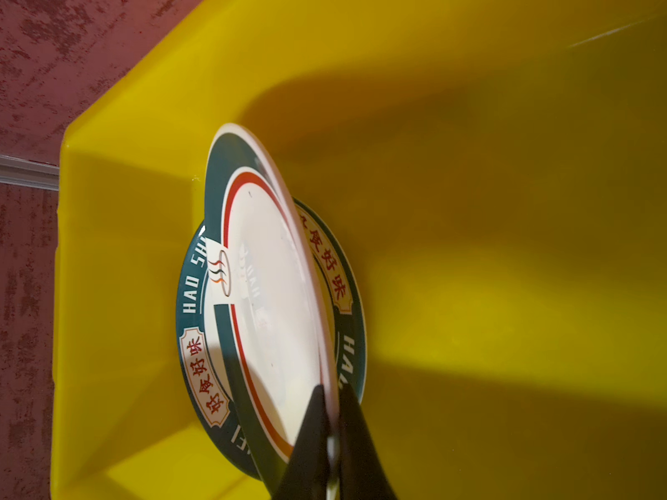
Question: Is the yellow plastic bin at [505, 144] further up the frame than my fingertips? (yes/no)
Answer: yes

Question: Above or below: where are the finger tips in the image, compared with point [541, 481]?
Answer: above

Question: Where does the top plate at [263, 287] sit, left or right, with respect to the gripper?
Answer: left

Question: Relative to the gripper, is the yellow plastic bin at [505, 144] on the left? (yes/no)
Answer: no

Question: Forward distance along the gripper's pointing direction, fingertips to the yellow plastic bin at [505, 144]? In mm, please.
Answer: 74 mm

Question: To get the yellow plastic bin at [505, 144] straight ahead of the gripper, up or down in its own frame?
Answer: up

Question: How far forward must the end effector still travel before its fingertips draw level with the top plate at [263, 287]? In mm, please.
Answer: 63 mm

